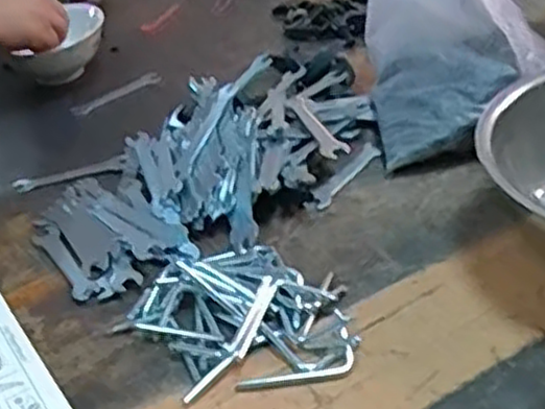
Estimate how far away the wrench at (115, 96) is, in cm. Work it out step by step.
Edge pixels: (73, 114), (158, 75)
Actual size parallel to the image plane ≈ 10.6 cm
Apparent size = √((158 - 73)² + (114 - 75)²) = 94 px
Focal length ≈ 780 px
Distance = focal length × actual size / apparent size = 780 × 10.6 / 94 = 88.0 cm
